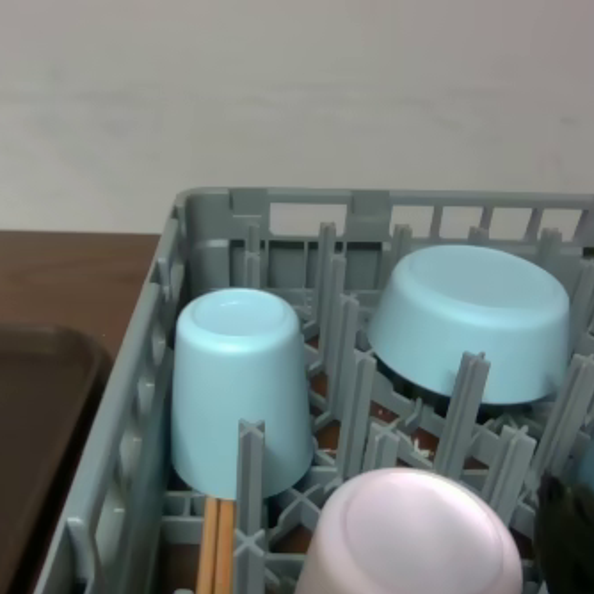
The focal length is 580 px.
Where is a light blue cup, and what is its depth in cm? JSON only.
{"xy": [240, 370], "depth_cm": 25.0}
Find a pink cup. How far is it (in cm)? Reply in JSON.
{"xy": [411, 577], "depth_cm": 14.9}
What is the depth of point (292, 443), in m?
0.276
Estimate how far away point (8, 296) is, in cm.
50.2
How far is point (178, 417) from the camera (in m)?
0.277
